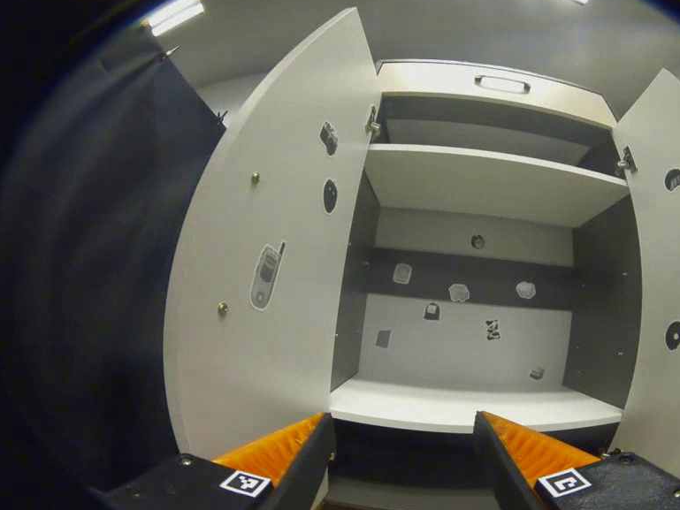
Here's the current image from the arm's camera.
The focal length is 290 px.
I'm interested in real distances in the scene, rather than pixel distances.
The segment joining the point at x=557, y=344 and the point at x=611, y=180 has a length of 44.4 centimetres.
The segment joining the point at x=488, y=445 and the point at x=359, y=311 has a length of 49.5 centimetres.
The segment joining the point at x=394, y=75 and the point at x=408, y=159 has a length of 25.6 centimetres.
